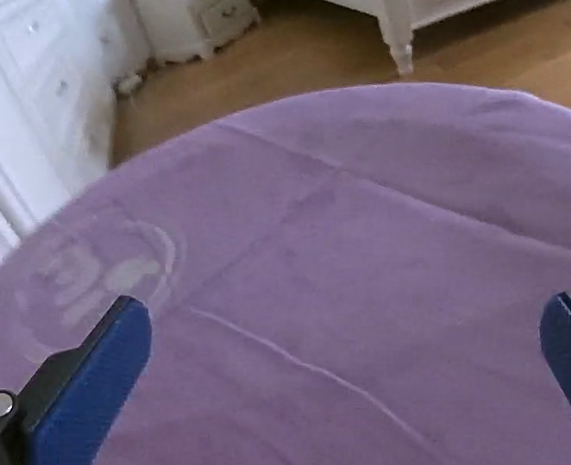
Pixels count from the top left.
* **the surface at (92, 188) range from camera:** 446 millimeters.
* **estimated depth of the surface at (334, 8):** 2549 millimeters.
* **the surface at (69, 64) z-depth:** 1723 millimeters.
